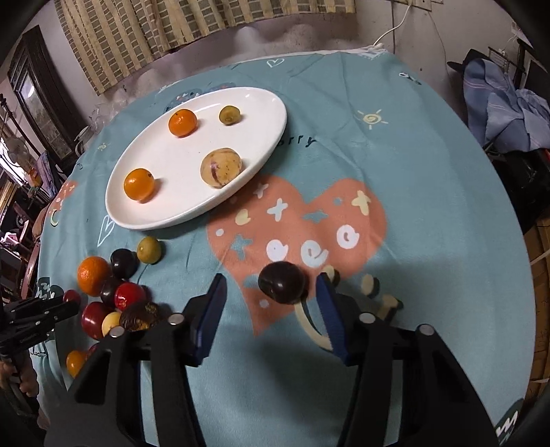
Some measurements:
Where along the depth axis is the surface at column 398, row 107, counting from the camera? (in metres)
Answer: Seen from the camera, the surface at column 398, row 107 lies at a depth of 0.210 m.
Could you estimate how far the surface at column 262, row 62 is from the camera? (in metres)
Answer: The distance from the camera to the surface at column 262, row 62 is 0.402 m.
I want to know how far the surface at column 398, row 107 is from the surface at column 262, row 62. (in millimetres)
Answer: The straight-line distance between the surface at column 398, row 107 and the surface at column 262, row 62 is 359 mm.
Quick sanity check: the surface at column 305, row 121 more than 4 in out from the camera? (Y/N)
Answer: Y
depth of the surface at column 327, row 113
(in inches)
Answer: From the lens, the surface at column 327, row 113 is about 8.9 in away.
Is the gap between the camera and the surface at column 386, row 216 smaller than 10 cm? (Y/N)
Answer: N
